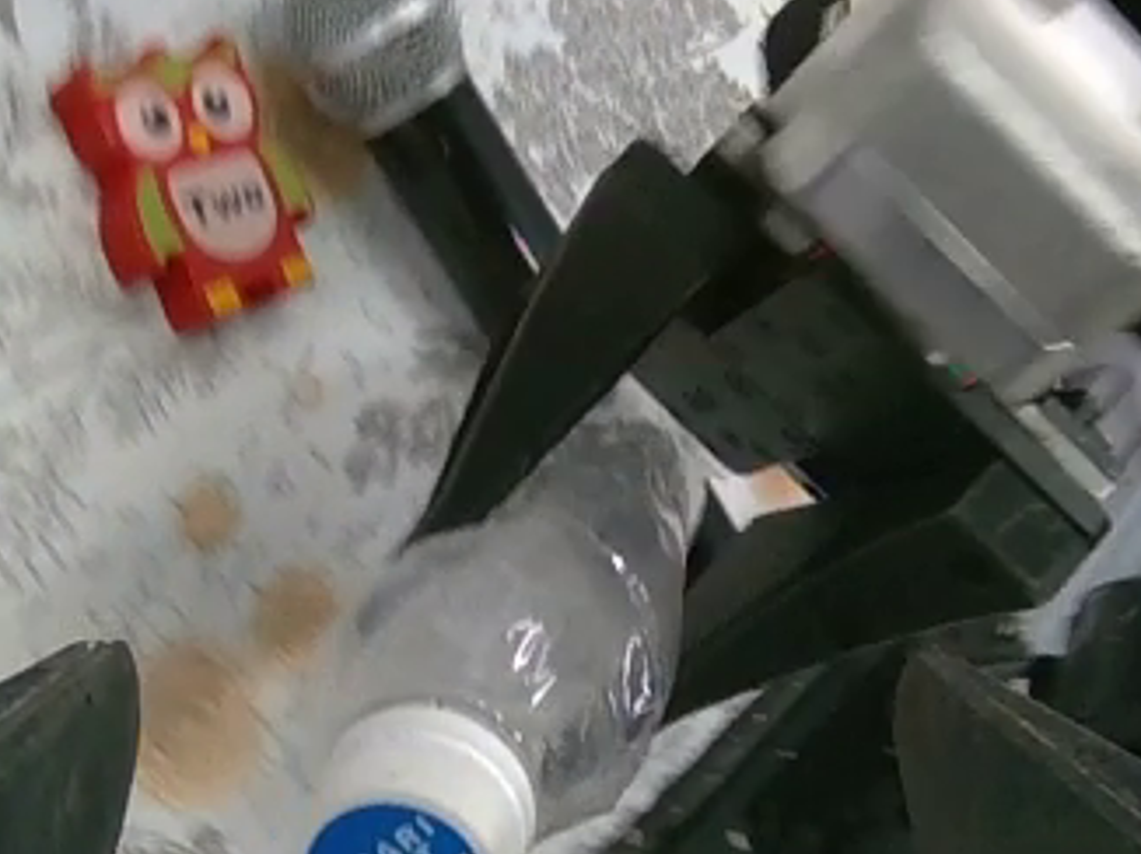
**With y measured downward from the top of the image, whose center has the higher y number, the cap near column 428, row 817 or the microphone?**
The cap

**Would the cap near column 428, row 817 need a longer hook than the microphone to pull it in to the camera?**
No

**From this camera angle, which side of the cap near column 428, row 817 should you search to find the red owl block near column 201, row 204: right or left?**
Left

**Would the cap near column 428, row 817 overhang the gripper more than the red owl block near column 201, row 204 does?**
No

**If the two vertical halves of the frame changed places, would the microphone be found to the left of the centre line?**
No

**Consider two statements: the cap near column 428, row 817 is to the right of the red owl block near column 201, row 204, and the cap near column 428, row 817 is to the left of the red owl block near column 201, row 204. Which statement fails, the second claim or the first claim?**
The second claim

